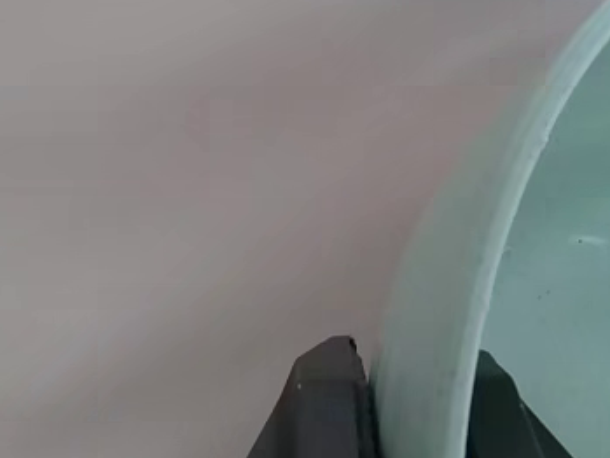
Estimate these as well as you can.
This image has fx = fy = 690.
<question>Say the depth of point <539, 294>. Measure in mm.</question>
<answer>123 mm</answer>
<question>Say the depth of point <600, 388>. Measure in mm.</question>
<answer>127 mm</answer>
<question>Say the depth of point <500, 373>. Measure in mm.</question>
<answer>73 mm</answer>
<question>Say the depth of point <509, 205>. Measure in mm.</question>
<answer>61 mm</answer>
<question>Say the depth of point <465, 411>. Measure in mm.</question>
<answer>62 mm</answer>
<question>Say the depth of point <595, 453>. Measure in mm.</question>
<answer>126 mm</answer>
